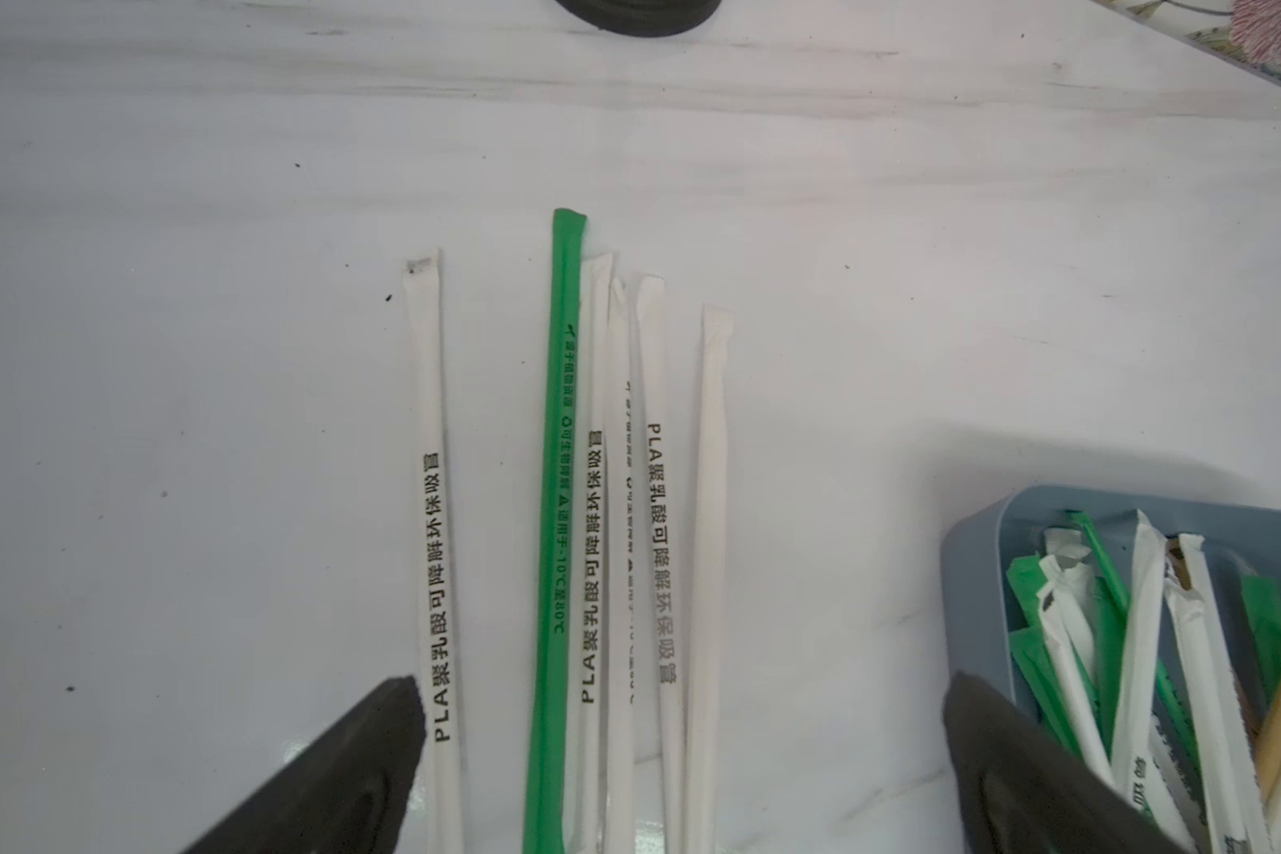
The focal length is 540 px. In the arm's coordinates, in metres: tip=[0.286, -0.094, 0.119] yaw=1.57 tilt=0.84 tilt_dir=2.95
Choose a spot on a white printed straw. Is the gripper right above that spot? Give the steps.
White printed straw: pixel (421, 280)
Spot straight below the gripper: (626, 665)
Offset right in the picture ≈ -0.088 m
Offset up in the picture ≈ 0.136 m
Picture right, in the arm's axes = (cos(yaw), sin(yaw)) = (cos(1.57), sin(1.57)) = (0.001, 1.000)
Picture up, in the arm's axes = (-sin(yaw), cos(yaw)) = (-1.000, 0.001)
Move = offset right · picture right + offset up · picture up = -0.088 · (0.001, 1.000) + 0.136 · (-1.000, 0.001) = (-0.136, -0.088) m
Goal = tip + move = (0.286, -0.094) + (-0.136, -0.088) = (0.150, -0.182) m
Length of the move = √((-0.136)² + (-0.088)²) = 0.162 m
Lined up (within 0.02 m)? 0.162 ≥ 0.02, so no
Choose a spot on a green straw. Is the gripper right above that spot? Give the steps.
Green straw: pixel (545, 773)
Spot straight below the gripper: (626, 665)
Offset right in the picture ≈ -0.025 m
Offset up in the picture ≈ -0.031 m
Picture right, in the arm's axes = (cos(yaw), sin(yaw)) = (cos(1.57), sin(1.57)) = (0.001, 1.000)
Picture up, in the arm's axes = (-sin(yaw), cos(yaw)) = (-1.000, 0.001)
Move = offset right · picture right + offset up · picture up = -0.025 · (0.001, 1.000) + (-0.031) · (-1.000, 0.001) = (0.031, -0.025) m
Goal = tip + move = (0.286, -0.094) + (0.031, -0.025) = (0.317, -0.119) m
Length of the move = √(0.031² + (-0.025)²) = 0.040 m
Lined up (within 0.02 m)? 0.040 ≥ 0.02, so no
